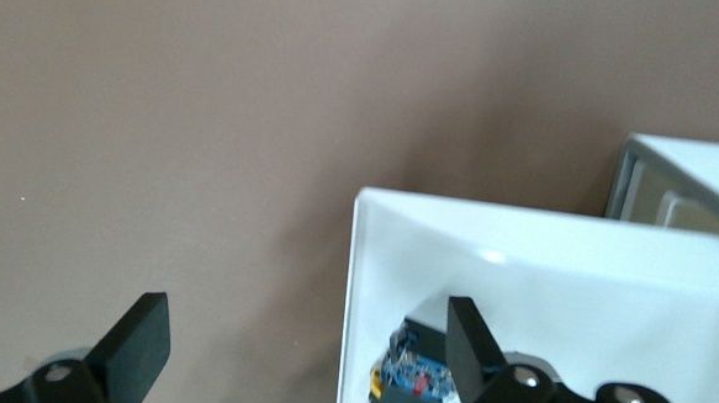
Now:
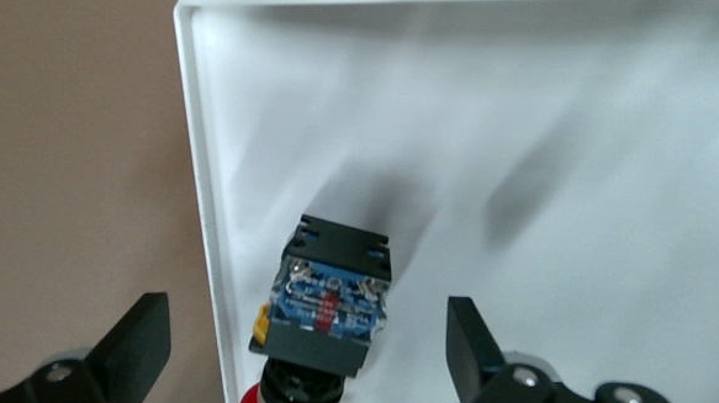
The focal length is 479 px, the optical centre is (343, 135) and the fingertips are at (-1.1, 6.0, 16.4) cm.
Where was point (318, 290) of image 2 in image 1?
[419, 372]
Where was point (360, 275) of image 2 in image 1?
[444, 365]
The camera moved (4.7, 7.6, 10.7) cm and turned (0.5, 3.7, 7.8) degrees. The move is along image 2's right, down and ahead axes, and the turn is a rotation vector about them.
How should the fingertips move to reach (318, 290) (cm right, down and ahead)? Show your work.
In image 1: (419, 372)
Lens distortion: small
Without the rotation = (419, 372) rotated by (-0.5, -3.7, -7.8) degrees = (419, 364)
Shift in x = 419 − 318 = 101 px
Pixels from centre = 419 − 343 = 76 px
Depth = (focal length × move right − pixels from centre × move ahead) ÷ shift = (479 × 4.7 − 76 × 10.7) ÷ 101 = (2251.3 − 813.2) ÷ 101 = 1438.1 ÷ 101 = 14.2 cm
Right of the camera = (x − centre x) × depth ÷ focal length = (318 − 343) × 14.2 ÷ 479 = -0.7 cm
Down from the camera = (y − centre y) × depth ÷ focal length = (290 − 135) × 14.2 ÷ 479 = 4.6 cm
Offset = (right, down, depth) − fingertips = (-0.7, 4.6, 14.2) − (-1.1, 6.0, 16.4) = (0.4, -1.4, -2.2) cm
Would the fingertips close on that exact spot? maybe
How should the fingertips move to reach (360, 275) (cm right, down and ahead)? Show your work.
In image 1: (444, 365)
Lens distortion: small
Without the rotation = (444, 365) rotated by (-0.5, -3.7, -7.8) degrees = (443, 353)
Shift in x = 443 − 360 = 83 px
Pixels from centre = 443 − 343 = 100 px
Depth = (focal length × move right − pixels from centre × move ahead) ÷ shift = (479 × 4.7 − 100 × 10.7) ÷ 83 = (2251.3 − 1070) ÷ 83 = 1181.3 ÷ 83 = 14.2 cm
Right of the camera = (x − centre x) × depth ÷ focal length = (360 − 343) × 14.2 ÷ 479 = 0.5 cm
Down from the camera = (y − centre y) × depth ÷ focal length = (275 − 135) × 14.2 ÷ 479 = 4.2 cm
Offset = (right, down, depth) − fingertips = (0.5, 4.2, 14.2) − (-1.1, 6.0, 16.4) = (1.6, -1.8, -2.2) cm
Would the fingertips close on that exact spot? no
